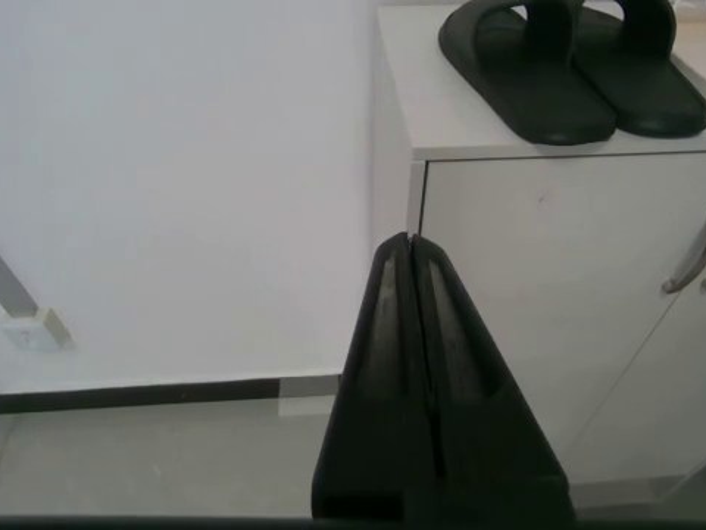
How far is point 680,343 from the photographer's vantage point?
18.18 inches

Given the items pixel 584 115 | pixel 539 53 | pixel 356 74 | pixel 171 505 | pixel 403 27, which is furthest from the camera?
pixel 171 505

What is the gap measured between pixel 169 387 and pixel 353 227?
504 millimetres

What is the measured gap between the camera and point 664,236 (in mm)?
352

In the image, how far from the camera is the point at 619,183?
0.31 metres

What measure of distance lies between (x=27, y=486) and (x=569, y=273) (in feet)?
3.17

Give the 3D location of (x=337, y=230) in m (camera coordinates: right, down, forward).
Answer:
(-0.022, -0.048, 0.675)

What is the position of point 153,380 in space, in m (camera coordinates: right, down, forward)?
(-0.373, 0.216, 0.902)

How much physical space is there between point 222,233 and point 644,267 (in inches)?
20.12

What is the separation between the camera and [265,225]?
663 mm

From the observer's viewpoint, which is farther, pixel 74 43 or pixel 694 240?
pixel 74 43

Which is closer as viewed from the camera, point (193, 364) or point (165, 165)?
point (165, 165)

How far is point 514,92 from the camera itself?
0.30m

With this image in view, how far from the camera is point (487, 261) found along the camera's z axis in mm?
352

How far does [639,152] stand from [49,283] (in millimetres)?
760

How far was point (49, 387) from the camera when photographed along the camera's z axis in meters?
0.90

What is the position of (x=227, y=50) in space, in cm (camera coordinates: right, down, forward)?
(-13.2, -22.5, 51.0)

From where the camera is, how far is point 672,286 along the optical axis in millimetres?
386

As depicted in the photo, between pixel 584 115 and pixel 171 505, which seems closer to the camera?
pixel 584 115

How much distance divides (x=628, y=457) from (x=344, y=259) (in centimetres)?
50.1

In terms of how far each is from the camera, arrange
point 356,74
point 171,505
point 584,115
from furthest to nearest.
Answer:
point 171,505, point 356,74, point 584,115

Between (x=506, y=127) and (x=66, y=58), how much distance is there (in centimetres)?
46.1

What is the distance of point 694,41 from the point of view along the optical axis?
37.2 cm
